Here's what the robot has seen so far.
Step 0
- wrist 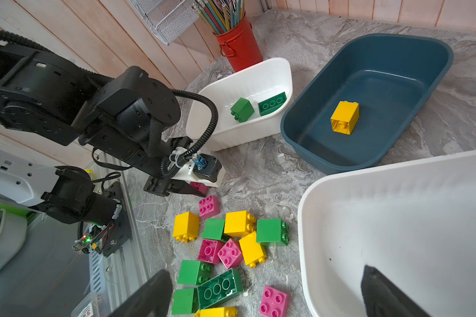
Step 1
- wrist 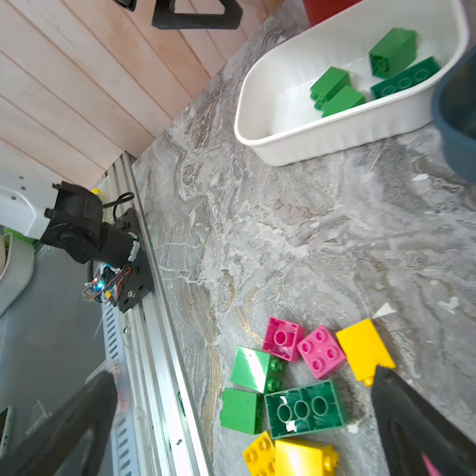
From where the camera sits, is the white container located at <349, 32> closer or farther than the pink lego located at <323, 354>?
farther
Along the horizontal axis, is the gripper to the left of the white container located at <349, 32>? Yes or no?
yes
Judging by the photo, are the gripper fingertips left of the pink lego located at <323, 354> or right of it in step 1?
left
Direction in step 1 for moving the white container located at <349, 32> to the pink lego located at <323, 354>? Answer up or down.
down
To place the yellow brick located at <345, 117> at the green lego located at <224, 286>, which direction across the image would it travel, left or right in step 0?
left
